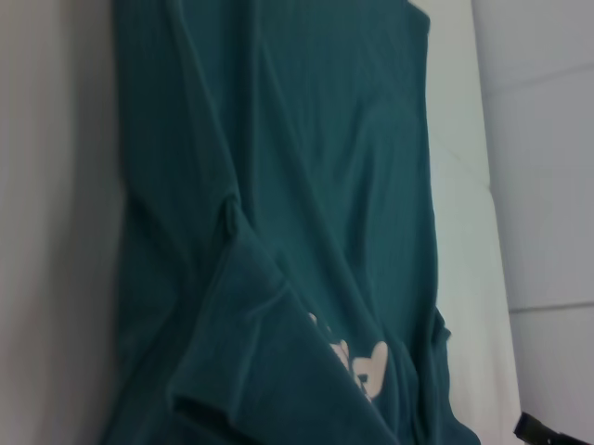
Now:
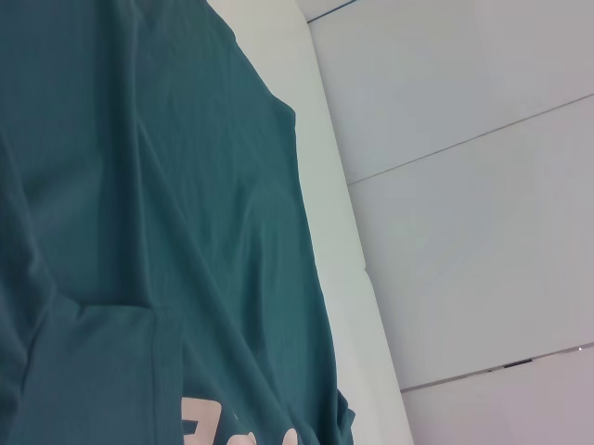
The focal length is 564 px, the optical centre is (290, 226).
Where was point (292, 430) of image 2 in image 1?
[383, 343]
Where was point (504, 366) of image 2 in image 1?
out of view
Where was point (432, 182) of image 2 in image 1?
[580, 96]
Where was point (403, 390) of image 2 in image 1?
[512, 311]
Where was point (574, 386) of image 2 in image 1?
out of view
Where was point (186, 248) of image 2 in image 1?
[295, 170]
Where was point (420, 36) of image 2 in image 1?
out of view
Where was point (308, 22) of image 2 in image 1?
out of view
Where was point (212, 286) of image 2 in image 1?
[317, 207]
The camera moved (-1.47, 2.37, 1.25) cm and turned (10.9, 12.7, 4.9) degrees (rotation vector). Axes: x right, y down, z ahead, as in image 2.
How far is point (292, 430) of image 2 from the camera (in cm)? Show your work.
Same point in image 1: (383, 343)
Lens distortion: small
With the camera's turn undone = (383, 343) rotated by (-10.9, -12.7, -4.9) degrees = (273, 455)
Disparity in y = 455 − 430 = 25 px
Pixels from centre = 455 − 226 = 229 px
Depth = (focal length × move down − pixels from centre × move ahead) ÷ disparity = (564 × 2.37 − 229 × 1.25) ÷ 25 = (1336.68 − 286.25) ÷ 25 = 1050.43 ÷ 25 = 42.0 cm
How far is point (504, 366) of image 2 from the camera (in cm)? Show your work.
Same point in image 1: out of view, so can't triangulate
Depth ≈ 85.9 cm
